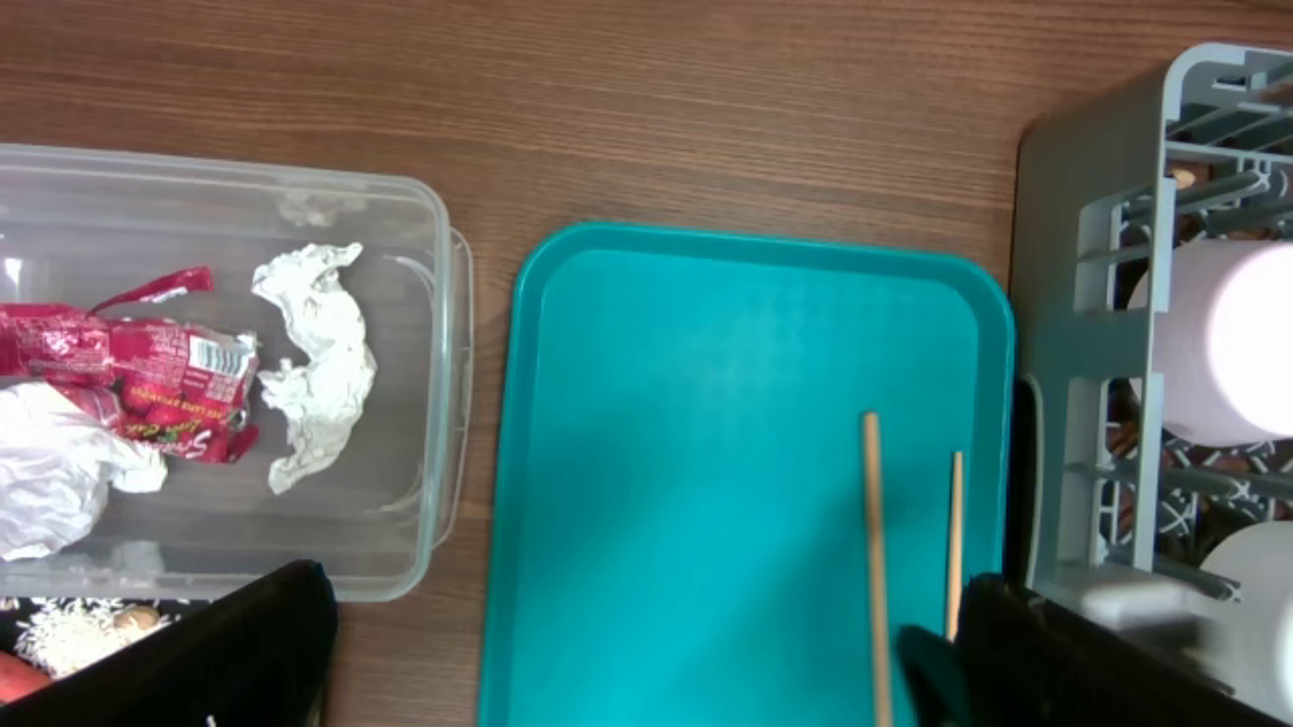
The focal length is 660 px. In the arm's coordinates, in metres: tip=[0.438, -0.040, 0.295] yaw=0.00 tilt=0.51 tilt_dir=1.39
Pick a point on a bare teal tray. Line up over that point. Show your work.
Bare teal tray: at (712, 346)
Going straight down, the gripper lands at: (594, 444)
Error right in the picture ≈ 0.070 m
Error up in the picture ≈ 0.060 m
Picture right, in the arm's axes = (cos(yaw), sin(yaw)) = (cos(0.00), sin(0.00)) = (1.000, 0.000)
Picture up, in the arm's axes = (-sin(yaw), cos(yaw)) = (0.000, 1.000)
Move = error right × picture right + error up × picture up = 0.070 × (1.000, 0.000) + 0.060 × (0.000, 1.000) = (0.070, 0.060) m
Goal = tip + move = (0.438, -0.040) + (0.070, 0.060) = (0.508, 0.020) m
Length of the move = √(0.070² + 0.060²) = 0.092 m
Lined up before moving (within 0.02 m)? 0.092 ≥ 0.02, so no
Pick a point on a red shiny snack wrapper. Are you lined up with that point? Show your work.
Red shiny snack wrapper: at (154, 374)
Going straight down, the gripper lands at: (594, 444)
Error right in the picture ≈ -0.236 m
Error up in the picture ≈ 0.037 m
Picture right, in the arm's axes = (cos(yaw), sin(yaw)) = (cos(0.00), sin(0.00)) = (1.000, 0.000)
Picture up, in the arm's axes = (-sin(yaw), cos(yaw)) = (0.000, 1.000)
Move = error right × picture right + error up × picture up = -0.236 × (1.000, 0.000) + 0.037 × (0.000, 1.000) = (-0.236, 0.037) m
Goal = tip + move = (0.438, -0.040) + (-0.236, 0.037) = (0.202, -0.003) m
Length of the move = √((-0.236)² + 0.037²) = 0.239 m
Lined up (within 0.02 m)? 0.239 ≥ 0.02, so no
